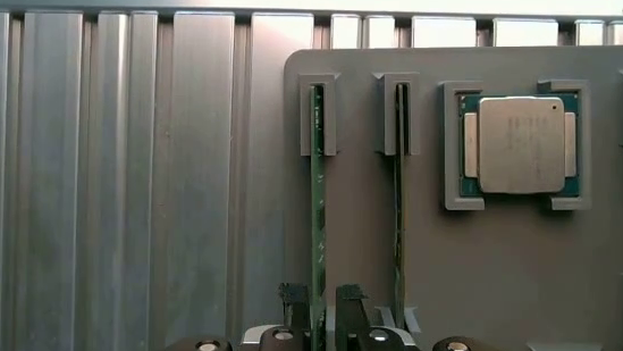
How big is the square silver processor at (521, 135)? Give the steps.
Physical size ≈ 4.3 cm
Endpoints: (521, 97), (521, 193)
Size in the image = 193 − 97 = 96 px
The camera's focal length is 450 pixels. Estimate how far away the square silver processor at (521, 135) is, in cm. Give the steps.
Depth = focal length × physical size ÷ size in the image = 450 × 4.3 ÷ 96 = 20.2 cm
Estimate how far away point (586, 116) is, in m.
0.198
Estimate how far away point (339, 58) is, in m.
0.218
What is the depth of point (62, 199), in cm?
22.9
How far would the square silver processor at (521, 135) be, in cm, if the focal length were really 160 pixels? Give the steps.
Depth = focal length × physical size ÷ size in the image = 160 × 4.3 ÷ 96 = 7.2 cm
